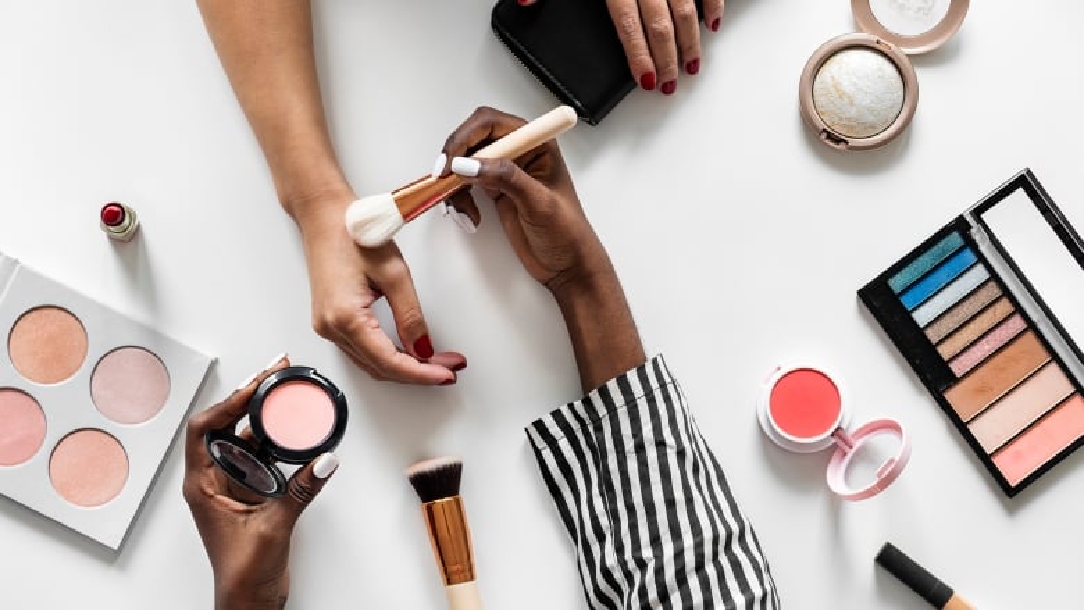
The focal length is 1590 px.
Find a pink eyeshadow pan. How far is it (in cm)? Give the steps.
Position in the image: (1020, 407)
Opposite edges: (977, 439), (1063, 374)
Size in the image = √((1063 - 977)² + (439 - 374)²) = 108 px
True size ≈ 7.5 cm
Distance from the camera = focal length × true size / size in the image = 1590 × 7.5 / 108 = 110.4 cm
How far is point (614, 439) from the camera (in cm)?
105.8
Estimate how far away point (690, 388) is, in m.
1.100
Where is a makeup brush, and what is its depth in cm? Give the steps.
Position in the image: (432, 189)
Opposite edges: (349, 231), (574, 111)
Size in the image = √((574 - 349)² + (231 - 111)²) = 255 px
True size ≈ 16.3 cm
Distance from the camera = focal length × true size / size in the image = 1590 × 16.3 / 255 = 101.6 cm
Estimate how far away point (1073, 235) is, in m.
1.082
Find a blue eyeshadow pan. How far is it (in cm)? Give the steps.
Position in the image: (937, 278)
Opposite edges: (904, 303), (973, 252)
Size in the image = √((973 - 904)² + (303 - 252)²) = 86 px
True size ≈ 6.0 cm
Distance from the camera = focal length × true size / size in the image = 1590 × 6.0 / 86 = 110.9 cm
